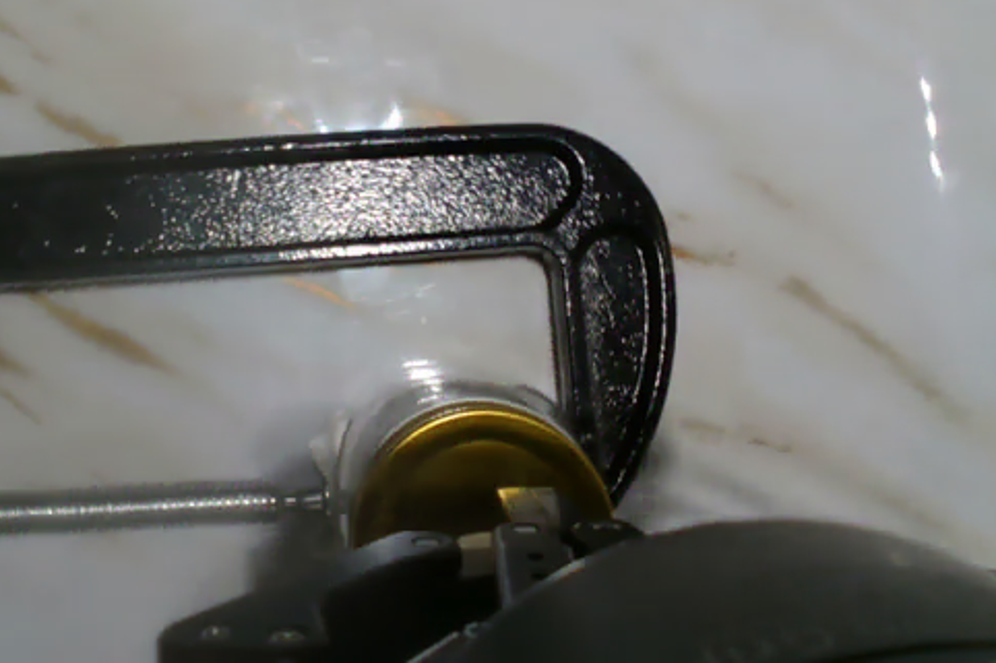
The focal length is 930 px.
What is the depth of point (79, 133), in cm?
33.5
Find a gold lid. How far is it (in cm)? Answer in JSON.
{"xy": [474, 449], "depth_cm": 24.9}
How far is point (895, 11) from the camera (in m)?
0.351
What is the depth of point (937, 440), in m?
0.347
